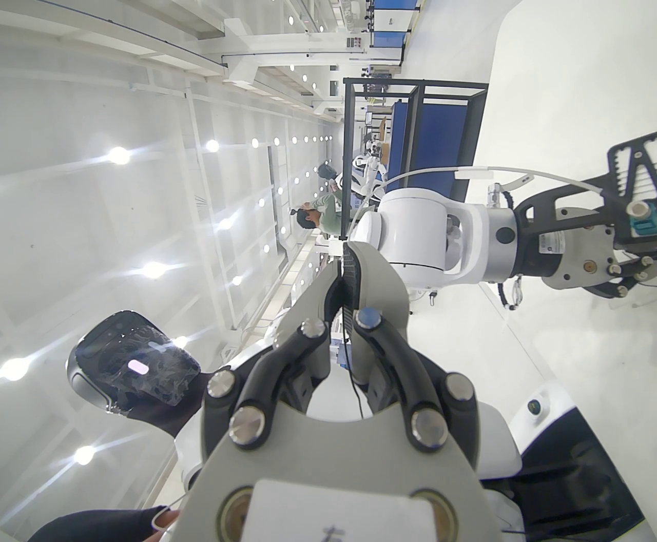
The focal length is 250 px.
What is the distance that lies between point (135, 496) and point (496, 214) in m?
5.423

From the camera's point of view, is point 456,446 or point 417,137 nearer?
point 456,446

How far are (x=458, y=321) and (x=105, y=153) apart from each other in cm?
440.1

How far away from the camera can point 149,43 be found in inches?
109.29

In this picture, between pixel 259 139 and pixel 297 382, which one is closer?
pixel 297 382

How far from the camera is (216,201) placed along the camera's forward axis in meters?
4.720

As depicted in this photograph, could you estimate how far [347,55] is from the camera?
4.472 meters

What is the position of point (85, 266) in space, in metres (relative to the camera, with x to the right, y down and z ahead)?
(-3.049, 0.115, 2.753)

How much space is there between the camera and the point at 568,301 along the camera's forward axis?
0.336m

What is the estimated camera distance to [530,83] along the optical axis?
44.6 cm

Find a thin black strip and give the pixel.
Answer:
(356, 391)

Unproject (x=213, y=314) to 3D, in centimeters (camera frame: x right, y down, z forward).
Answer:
(-241.1, 112.2, 476.9)

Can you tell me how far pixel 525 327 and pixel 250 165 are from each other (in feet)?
20.015

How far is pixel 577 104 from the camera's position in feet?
1.102

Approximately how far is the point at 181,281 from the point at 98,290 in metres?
1.242

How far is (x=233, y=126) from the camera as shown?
4.949m

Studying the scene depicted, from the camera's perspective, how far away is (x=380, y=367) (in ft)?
0.267

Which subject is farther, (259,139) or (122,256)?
(259,139)
